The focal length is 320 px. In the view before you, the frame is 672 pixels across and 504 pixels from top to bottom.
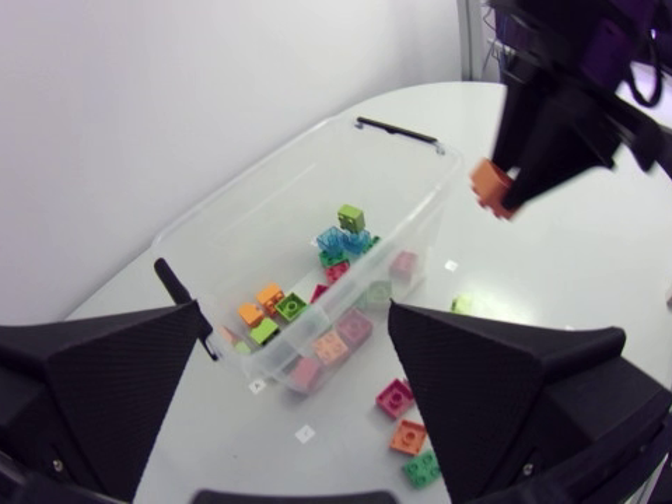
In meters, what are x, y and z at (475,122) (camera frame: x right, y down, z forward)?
(0.336, -0.293, 0.651)

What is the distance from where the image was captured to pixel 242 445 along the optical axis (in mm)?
299

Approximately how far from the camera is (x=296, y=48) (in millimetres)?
601

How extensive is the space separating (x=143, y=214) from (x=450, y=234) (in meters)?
0.542

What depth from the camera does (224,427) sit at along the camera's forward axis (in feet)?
1.034

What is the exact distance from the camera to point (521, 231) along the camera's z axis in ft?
1.422

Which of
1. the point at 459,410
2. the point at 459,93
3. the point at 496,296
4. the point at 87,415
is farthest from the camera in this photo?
the point at 459,93

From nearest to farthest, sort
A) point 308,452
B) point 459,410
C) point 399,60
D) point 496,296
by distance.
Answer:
point 459,410 < point 308,452 < point 496,296 < point 399,60

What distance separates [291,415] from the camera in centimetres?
32.1

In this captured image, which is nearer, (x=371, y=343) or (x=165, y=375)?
(x=165, y=375)

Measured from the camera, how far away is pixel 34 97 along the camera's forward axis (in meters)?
0.269

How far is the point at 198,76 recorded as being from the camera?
0.477 meters

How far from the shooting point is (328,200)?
42.0cm

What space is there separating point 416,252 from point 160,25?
1.750 ft

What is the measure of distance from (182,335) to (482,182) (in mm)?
192

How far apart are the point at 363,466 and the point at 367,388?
0.091 meters

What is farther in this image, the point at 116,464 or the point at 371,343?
the point at 371,343

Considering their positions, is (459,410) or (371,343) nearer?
(459,410)

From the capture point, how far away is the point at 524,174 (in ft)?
0.532

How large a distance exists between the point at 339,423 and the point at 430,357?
0.897 feet

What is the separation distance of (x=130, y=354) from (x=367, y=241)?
39.9 centimetres

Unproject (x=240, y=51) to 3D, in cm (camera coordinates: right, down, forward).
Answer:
(-17.8, -39.4, 51.1)

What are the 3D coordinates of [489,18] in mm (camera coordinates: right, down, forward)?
(770, -1051, 1062)
